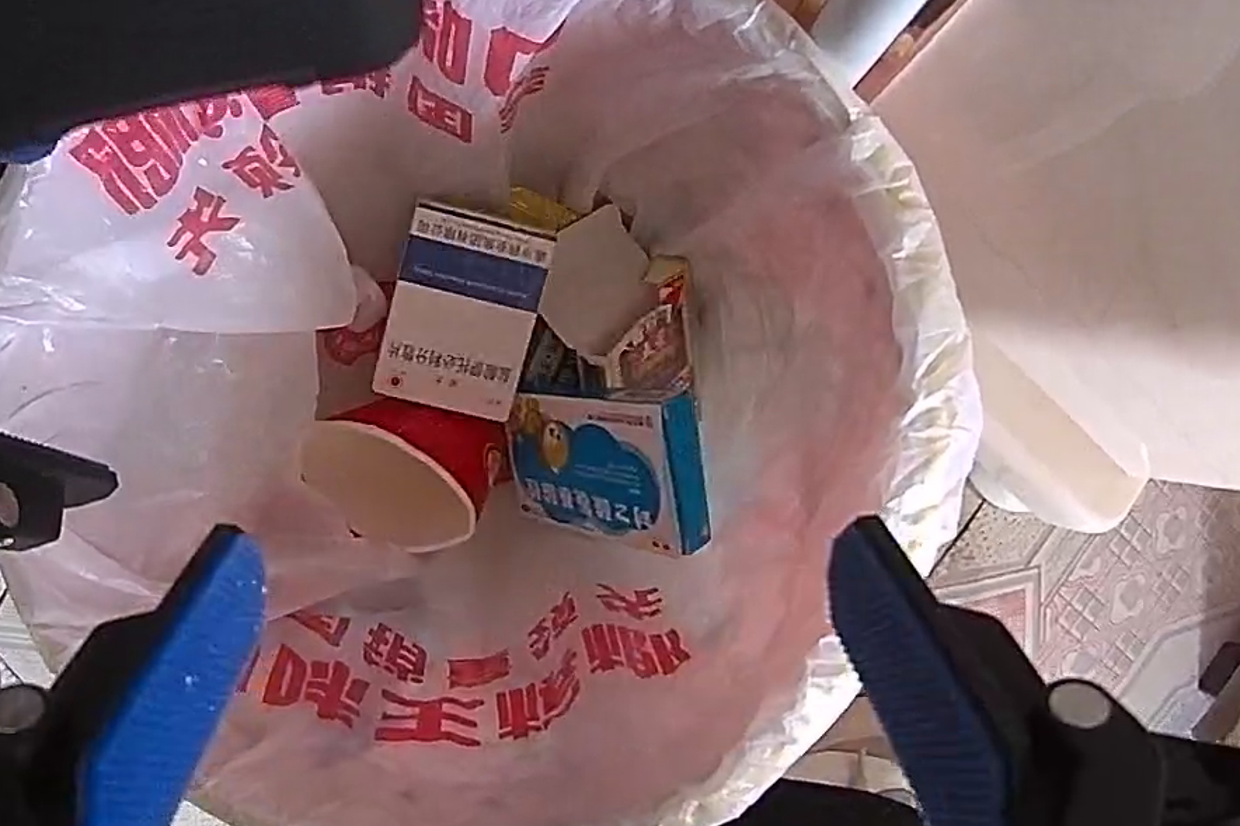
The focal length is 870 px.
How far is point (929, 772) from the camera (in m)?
0.078
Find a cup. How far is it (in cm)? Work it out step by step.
Position in the image: (410, 477)
Edge pixels: (388, 541), (418, 404)
Span in the image = sqrt((418 - 388)^2 + (541 - 404)^2) = 140 px
Physical span ≈ 5.6 cm
Distance from the camera = focal length * physical span / span in the image = 870 * 5.6 / 140 = 34.8 cm
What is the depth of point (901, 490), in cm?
17.9
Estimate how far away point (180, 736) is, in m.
0.082
